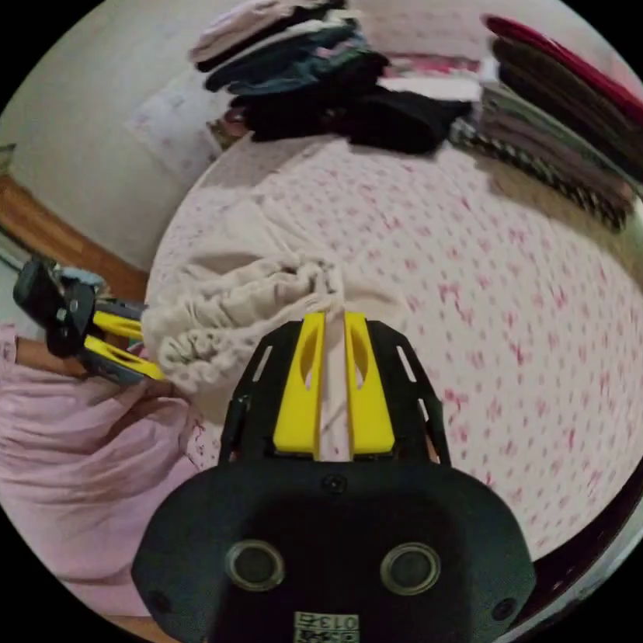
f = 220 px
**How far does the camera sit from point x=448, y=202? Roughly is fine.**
32 cm

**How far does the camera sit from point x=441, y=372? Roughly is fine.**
25 cm

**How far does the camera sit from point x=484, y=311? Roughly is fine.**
25 cm

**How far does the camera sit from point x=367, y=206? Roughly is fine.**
38 cm

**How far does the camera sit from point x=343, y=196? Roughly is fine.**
41 cm

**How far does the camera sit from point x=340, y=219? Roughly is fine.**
39 cm

